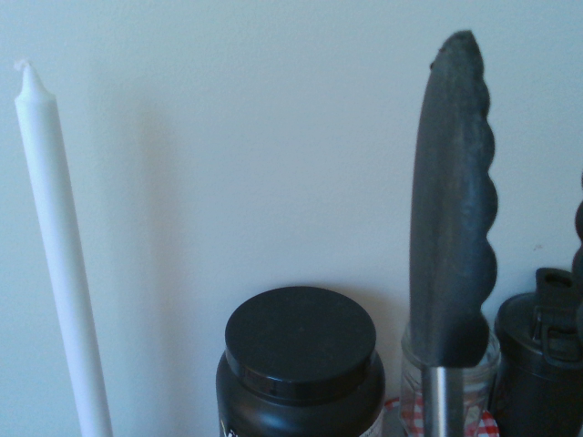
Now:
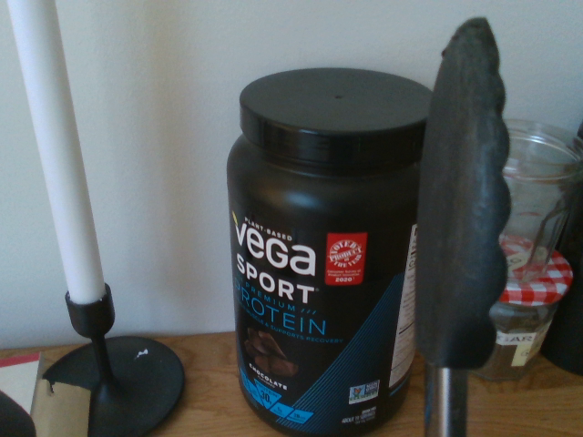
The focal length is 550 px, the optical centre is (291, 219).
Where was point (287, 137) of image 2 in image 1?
[260, 380]
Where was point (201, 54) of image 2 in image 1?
[196, 280]
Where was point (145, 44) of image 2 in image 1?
[152, 277]
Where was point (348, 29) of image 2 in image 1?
[308, 255]
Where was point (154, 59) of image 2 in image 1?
[159, 286]
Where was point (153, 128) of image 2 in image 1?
[158, 332]
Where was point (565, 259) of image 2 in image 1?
[494, 421]
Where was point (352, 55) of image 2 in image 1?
[312, 272]
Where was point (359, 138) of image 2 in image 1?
[313, 383]
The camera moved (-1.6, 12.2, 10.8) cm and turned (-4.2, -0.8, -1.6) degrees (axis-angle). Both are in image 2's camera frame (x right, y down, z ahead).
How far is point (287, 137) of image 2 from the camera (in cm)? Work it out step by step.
In image 1: (260, 380)
Lens distortion: small
With the camera's turn undone = (260, 380) rotated by (4.2, 0.8, 1.6) degrees = (264, 336)
Shift in y = 336 − 137 = 199 px
Pixels from centre = 336 − 219 = 117 px
Depth = (focal length × move down − pixels from centre × move ahead) ÷ shift = (550 × 12.2 − 117 × 10.8) ÷ 199 = (6710 − 1263.6) ÷ 199 = 5446.4 ÷ 199 = 27.4 cm
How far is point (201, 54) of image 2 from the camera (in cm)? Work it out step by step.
In image 1: (196, 280)
Lens distortion: small
With the camera's turn undone = (196, 280) rotated by (4.2, 0.8, 1.6) degrees = (203, 237)
Shift in y = 237 − 54 = 183 px
Pixels from centre = 237 − 219 = 18 px
Depth = (focal length × move down − pixels from centre × move ahead) ÷ shift = (550 × 12.2 − 18 × 10.8) ÷ 183 = (6710 − 194.4) ÷ 183 = 6515.6 ÷ 183 = 35.6 cm
